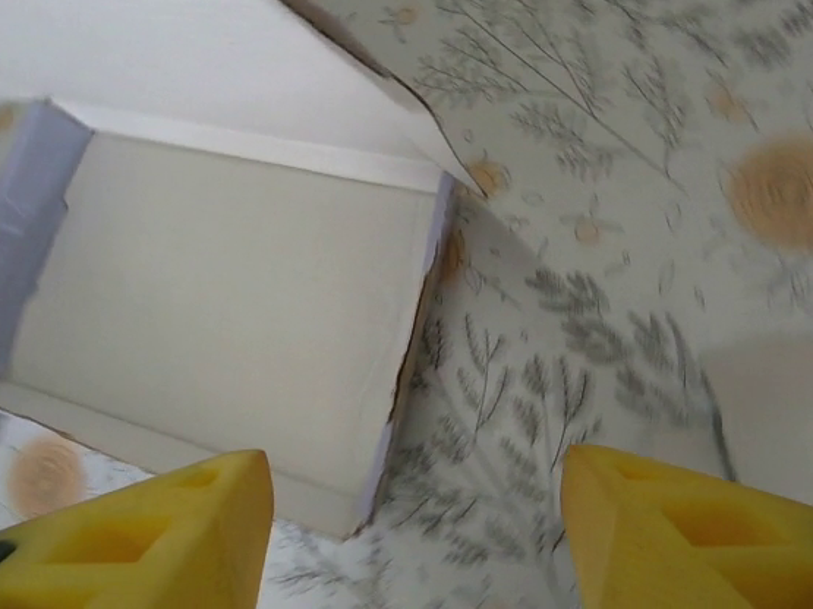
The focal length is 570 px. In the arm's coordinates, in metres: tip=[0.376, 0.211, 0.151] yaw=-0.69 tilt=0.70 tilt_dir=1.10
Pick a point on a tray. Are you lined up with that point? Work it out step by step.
Tray: at (216, 294)
Where the gripper would land if lowered straight down: (478, 431)
Error right in the picture: about -0.116 m
Error up in the picture: about 0.060 m
Picture right, in the arm's axes = (cos(yaw), sin(yaw)) = (cos(-0.69), sin(-0.69)) = (0.771, -0.637)
Picture up, in the arm's axes = (-sin(yaw), cos(yaw)) = (0.637, 0.771)
Move = error right * picture right + error up * picture up = -0.116 * (0.771, -0.637) + 0.060 * (0.637, 0.771) = (-0.051, 0.120) m
New position = tip + move = (0.376, 0.211) + (-0.051, 0.120) = (0.325, 0.331) m
Distance to move = sqrt((-0.051)^2 + 0.120^2) = 0.130 m
Lined up (within 0.02 m)? 0.130 >= 0.02, so no
